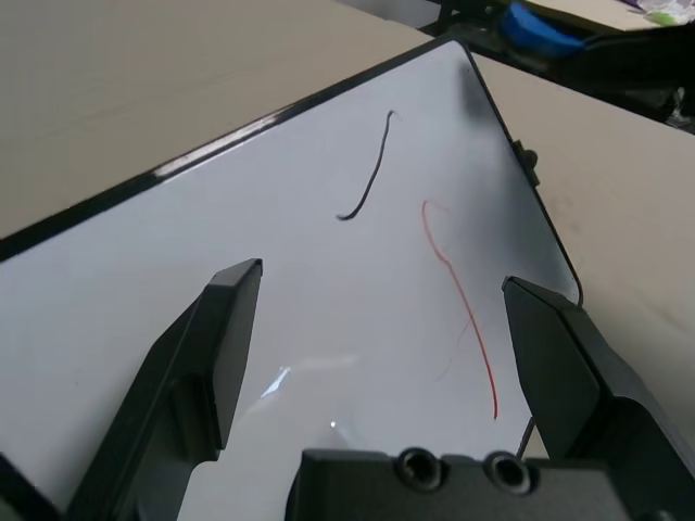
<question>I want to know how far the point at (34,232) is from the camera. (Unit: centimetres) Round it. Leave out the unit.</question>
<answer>9</answer>
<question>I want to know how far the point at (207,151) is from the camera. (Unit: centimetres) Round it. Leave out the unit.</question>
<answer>12</answer>
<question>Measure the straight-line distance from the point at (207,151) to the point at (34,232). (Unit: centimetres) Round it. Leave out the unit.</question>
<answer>5</answer>
